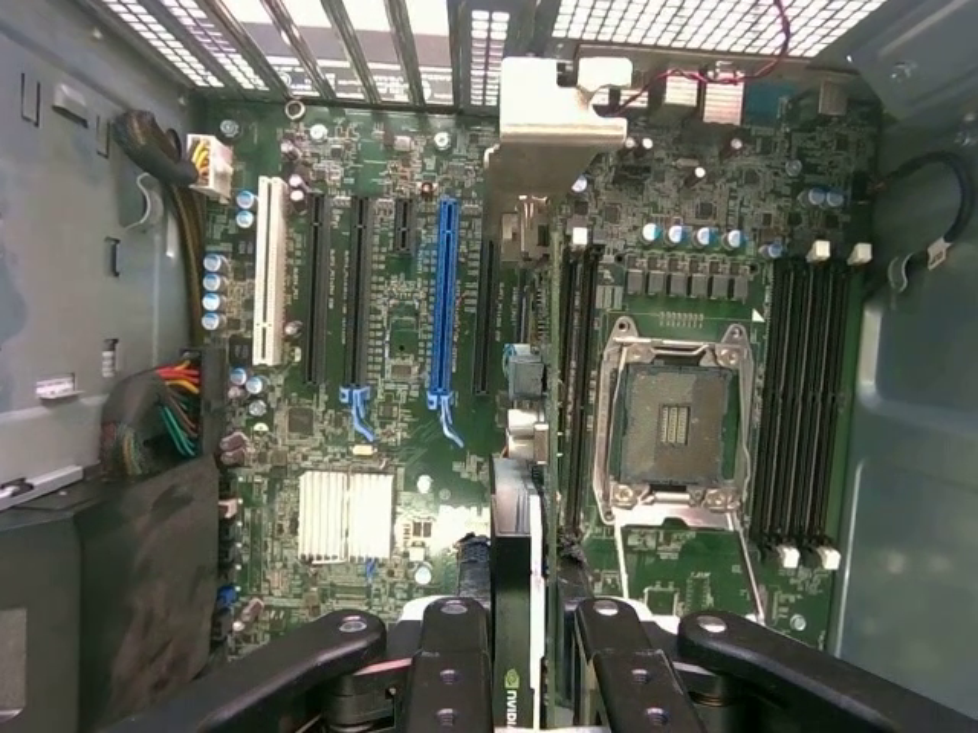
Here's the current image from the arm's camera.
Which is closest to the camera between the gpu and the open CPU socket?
The gpu.

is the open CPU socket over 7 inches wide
No.

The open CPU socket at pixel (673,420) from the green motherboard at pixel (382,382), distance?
5.7 inches.

